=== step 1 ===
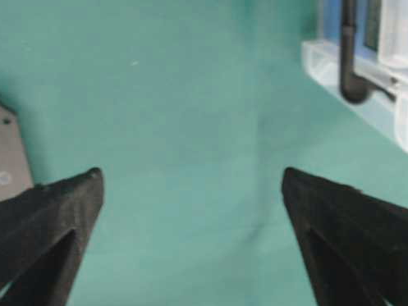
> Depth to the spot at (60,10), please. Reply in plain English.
Roughly 0.362m.
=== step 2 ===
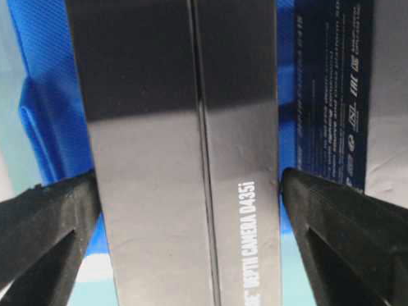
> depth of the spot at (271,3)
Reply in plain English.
Estimated at 0.131m.
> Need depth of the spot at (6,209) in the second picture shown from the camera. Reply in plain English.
It's about 0.121m away.
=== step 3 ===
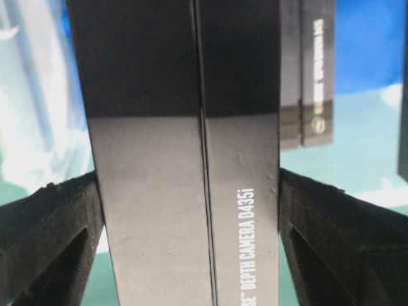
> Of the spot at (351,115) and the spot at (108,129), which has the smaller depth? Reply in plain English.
It's the spot at (108,129).
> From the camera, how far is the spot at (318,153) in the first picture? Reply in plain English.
0.453m from the camera.
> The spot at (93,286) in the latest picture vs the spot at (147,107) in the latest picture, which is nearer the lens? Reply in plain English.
Should be the spot at (147,107) in the latest picture.
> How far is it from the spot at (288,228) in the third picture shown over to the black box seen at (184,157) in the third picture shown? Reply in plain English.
roughly 0.037m
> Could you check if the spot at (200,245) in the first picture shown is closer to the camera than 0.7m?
yep
